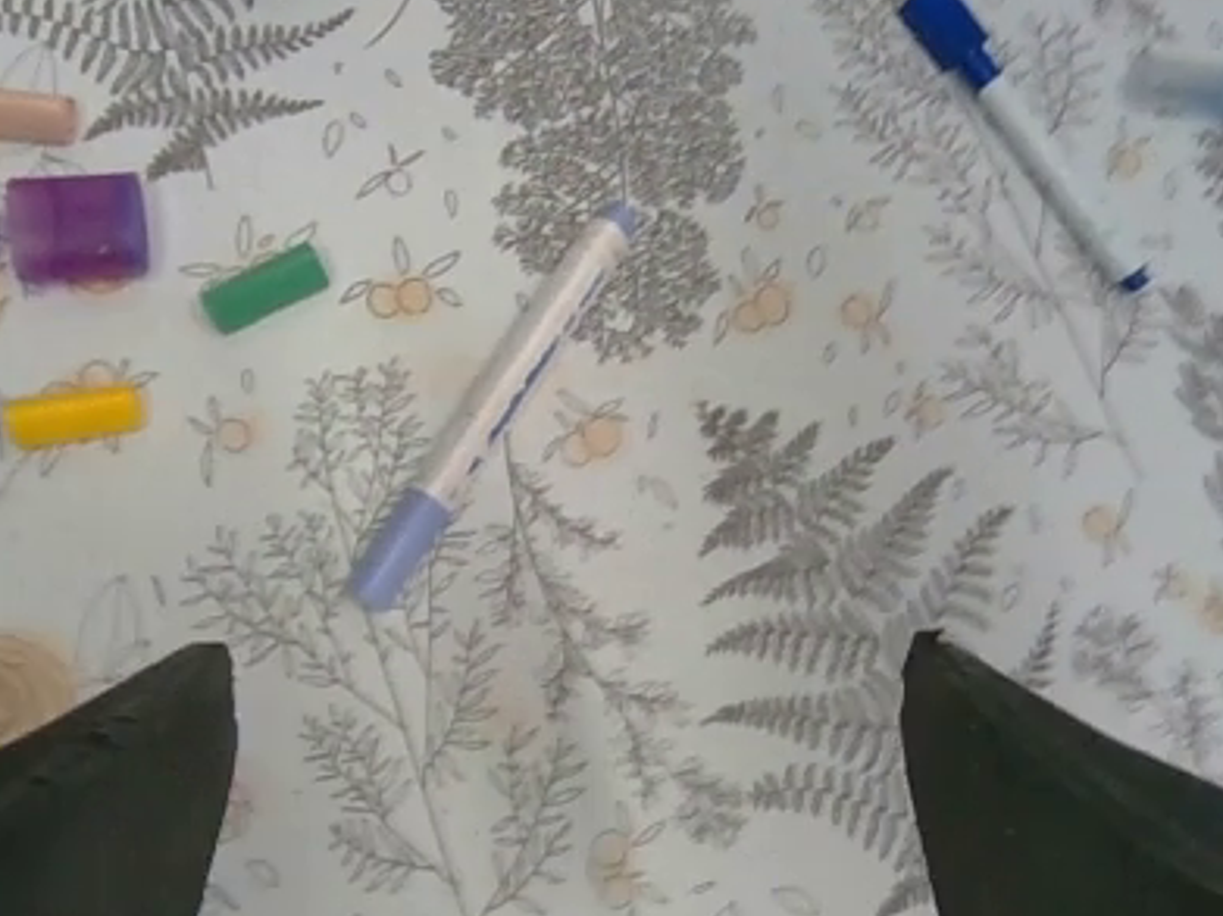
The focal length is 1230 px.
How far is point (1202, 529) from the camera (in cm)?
33.9
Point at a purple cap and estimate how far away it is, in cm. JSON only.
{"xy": [73, 232], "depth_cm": 29.8}
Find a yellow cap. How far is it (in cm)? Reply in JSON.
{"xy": [54, 420], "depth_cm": 29.6}
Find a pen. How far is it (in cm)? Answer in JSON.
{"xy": [505, 382], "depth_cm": 31.8}
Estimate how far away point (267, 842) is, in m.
0.296
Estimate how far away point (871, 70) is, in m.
0.347
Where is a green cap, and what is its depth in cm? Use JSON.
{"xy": [276, 282], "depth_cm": 30.9}
